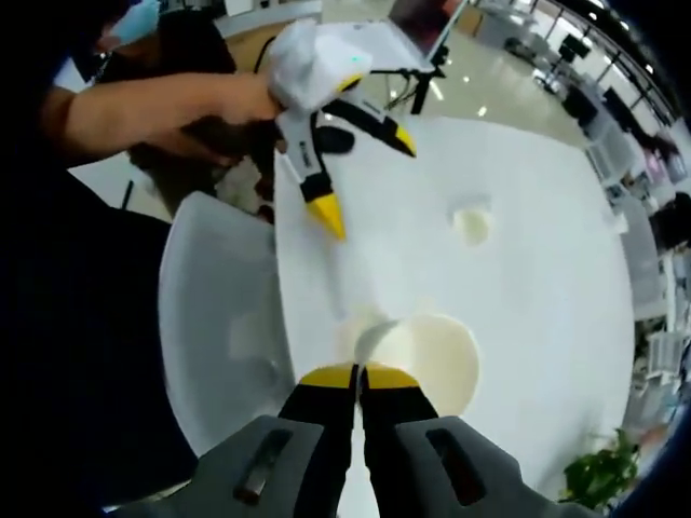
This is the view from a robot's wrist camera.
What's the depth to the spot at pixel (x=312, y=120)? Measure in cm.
Maybe 19.2 centimetres.
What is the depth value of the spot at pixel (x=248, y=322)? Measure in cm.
Depth: 34.4 centimetres.
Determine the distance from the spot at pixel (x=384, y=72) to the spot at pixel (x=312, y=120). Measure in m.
0.266 metres or so.
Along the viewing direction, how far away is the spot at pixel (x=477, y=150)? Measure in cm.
Somewhere near 45.4 centimetres.
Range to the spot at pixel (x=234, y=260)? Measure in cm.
Around 31.8 centimetres.
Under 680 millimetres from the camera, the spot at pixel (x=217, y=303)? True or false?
true
